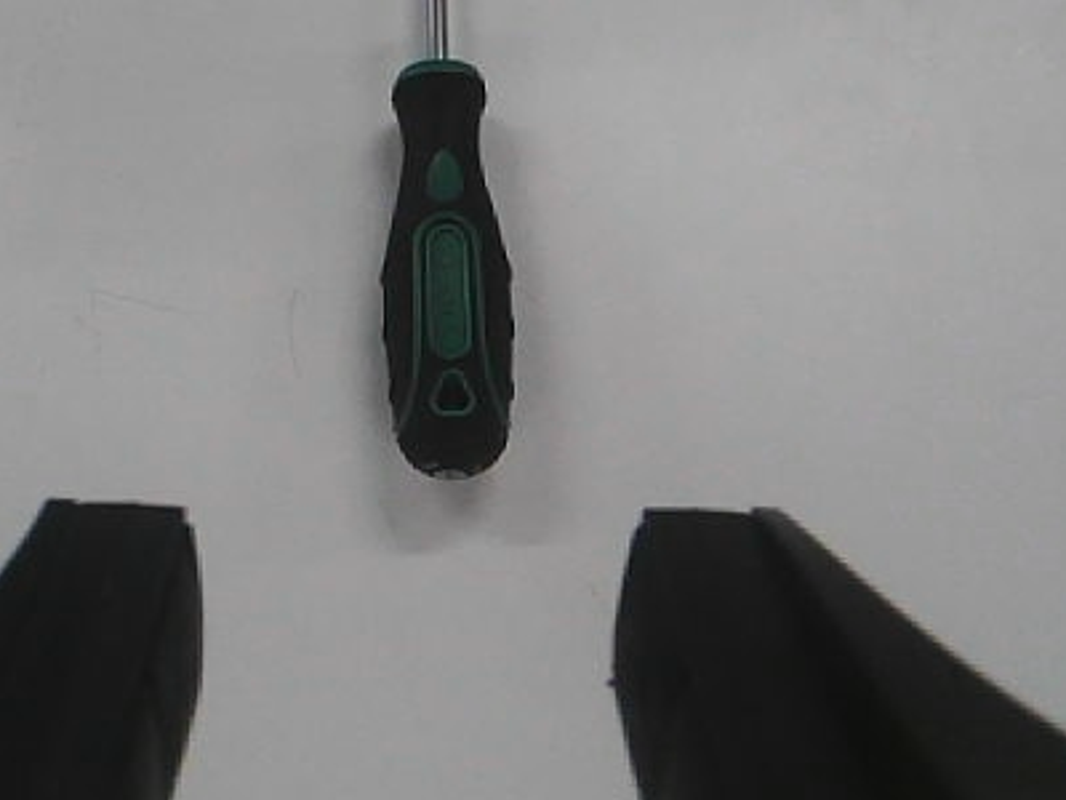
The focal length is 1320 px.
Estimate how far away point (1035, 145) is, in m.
0.348
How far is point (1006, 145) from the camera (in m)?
0.348
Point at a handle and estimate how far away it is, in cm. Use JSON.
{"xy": [449, 268], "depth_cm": 31.3}
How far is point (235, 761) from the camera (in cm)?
29.5
